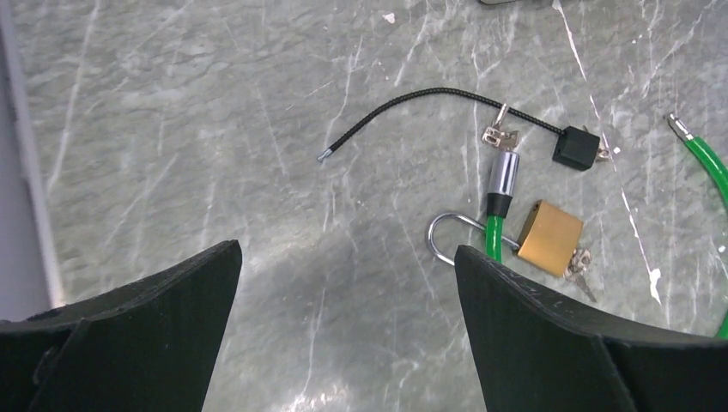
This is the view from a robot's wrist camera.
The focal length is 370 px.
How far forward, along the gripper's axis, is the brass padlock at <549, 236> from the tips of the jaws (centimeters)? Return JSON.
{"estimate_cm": 10.9}
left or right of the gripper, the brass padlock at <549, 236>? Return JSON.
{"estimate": "right"}
